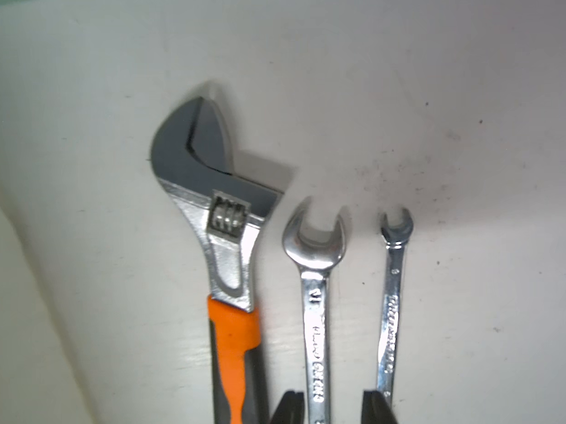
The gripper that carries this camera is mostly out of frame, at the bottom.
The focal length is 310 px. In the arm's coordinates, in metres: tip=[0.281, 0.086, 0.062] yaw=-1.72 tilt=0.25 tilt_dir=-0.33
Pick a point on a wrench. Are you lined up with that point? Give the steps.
Wrench: pixel (315, 316)
Spot straight below the gripper: (322, 315)
Error right in the image ≈ -0.003 m
Error up in the image ≈ 0.001 m
Image right, in the arm's axes = (cos(yaw), sin(yaw)) = (cos(-1.72), sin(-1.72)) = (-0.149, -0.989)
Image up, in the arm's axes = (-sin(yaw), cos(yaw)) = (0.989, -0.149)
Move = error right * image right + error up * image up = -0.003 * (-0.149, -0.989) + 0.001 * (0.989, -0.149) = (0.001, 0.003) m
Goal = tip + move = (0.281, 0.086) + (0.001, 0.003) = (0.282, 0.089) m
Length of the move = sqrt(0.001^2 + 0.003^2) = 0.003 m
Lined up (within 0.02 m)? 0.003 < 0.02, so yes
